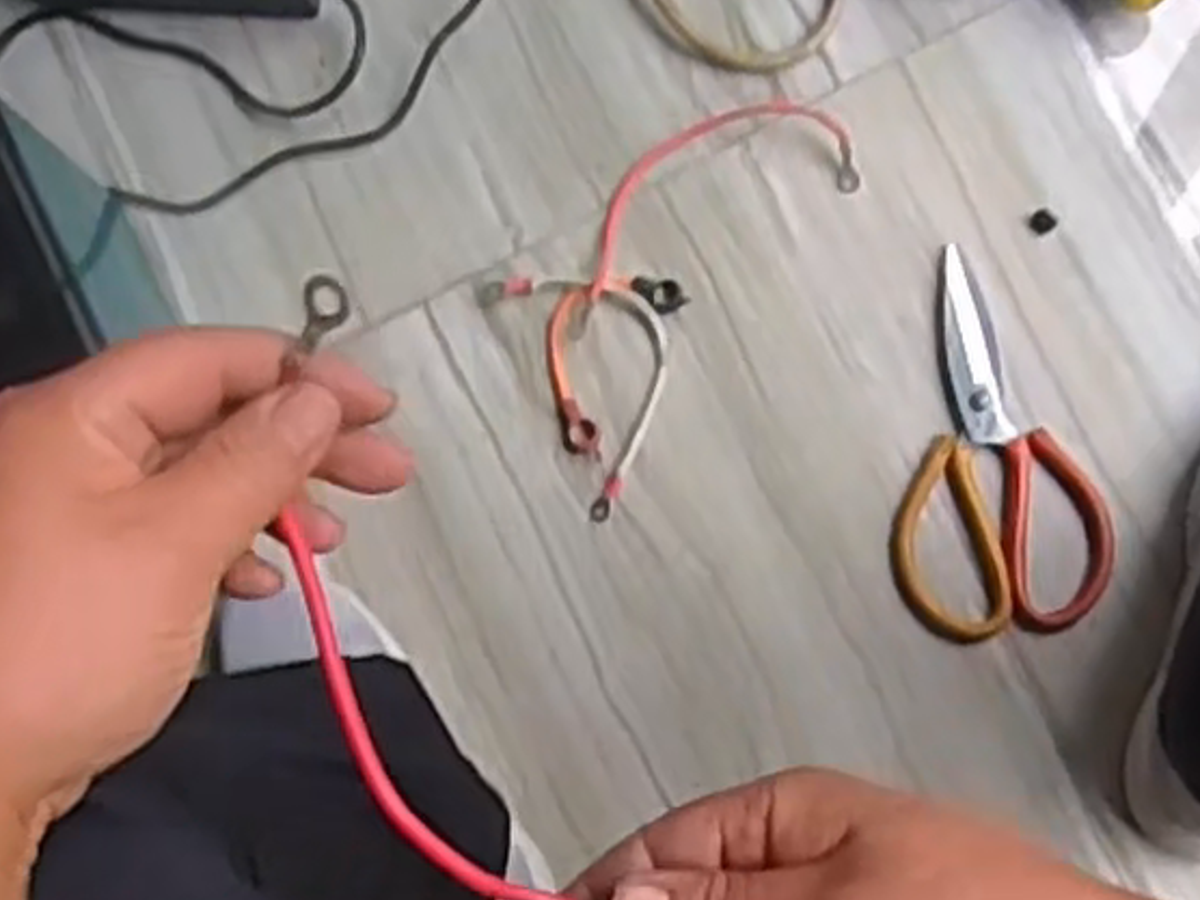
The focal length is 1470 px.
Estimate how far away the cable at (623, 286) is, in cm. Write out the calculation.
Endpoints: (826, 110), (562, 446)
Real size: about 23.4 cm
Apparent size = sqrt((826 - 562)^2 + (446 - 110)^2) = 427 px
Depth = focal length * real size / apparent size = 1470 * 23.4 / 427 = 80.6 cm
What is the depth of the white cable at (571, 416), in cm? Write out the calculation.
Endpoints: (595, 289), (595, 525)
Real size: about 12.8 cm
Apparent size = 525 - 289 = 236 px
Depth = focal length * real size / apparent size = 1470 * 12.8 / 236 = 79.7 cm
